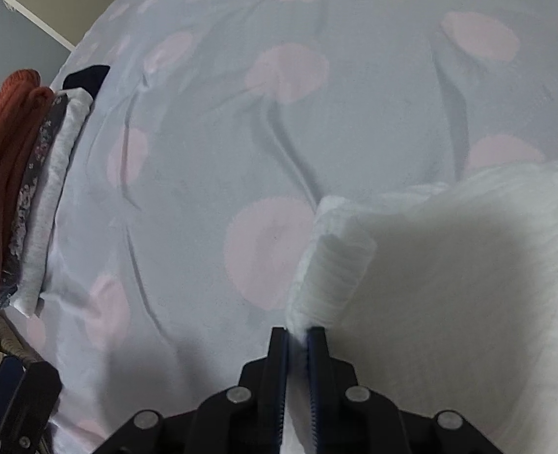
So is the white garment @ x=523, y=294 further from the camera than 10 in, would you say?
No.
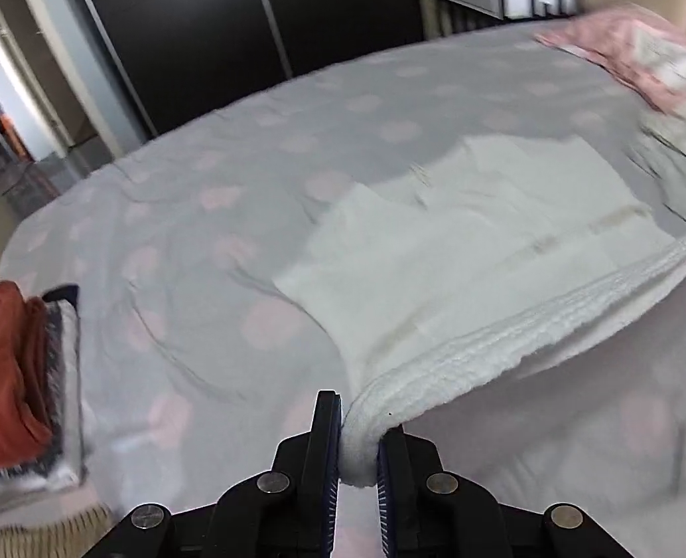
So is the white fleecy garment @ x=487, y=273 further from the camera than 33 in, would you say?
No.
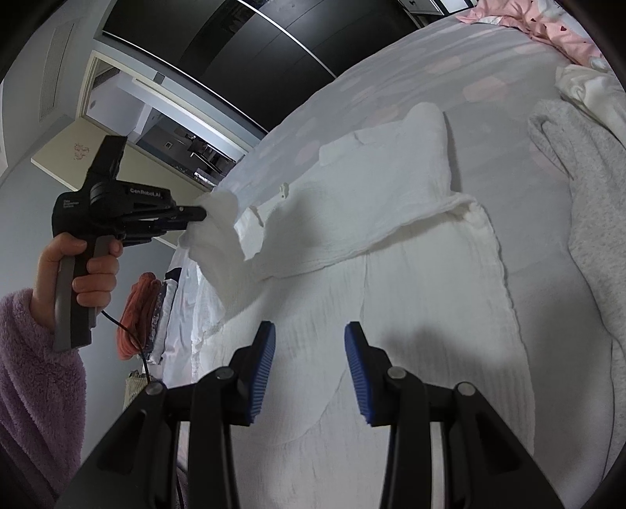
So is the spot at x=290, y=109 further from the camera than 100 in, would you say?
No.
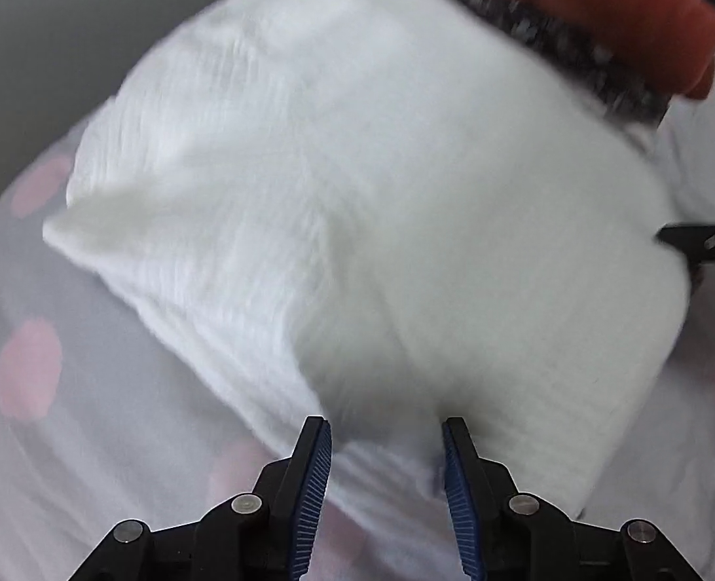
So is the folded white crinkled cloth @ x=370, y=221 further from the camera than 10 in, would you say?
No.
